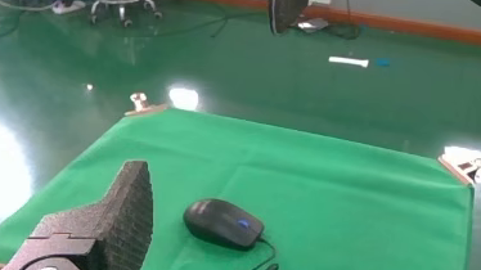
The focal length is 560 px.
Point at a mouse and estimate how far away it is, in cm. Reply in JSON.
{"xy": [223, 223], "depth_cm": 68.4}
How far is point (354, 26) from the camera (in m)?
3.151
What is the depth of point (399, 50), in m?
2.918
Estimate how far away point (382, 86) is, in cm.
259.3
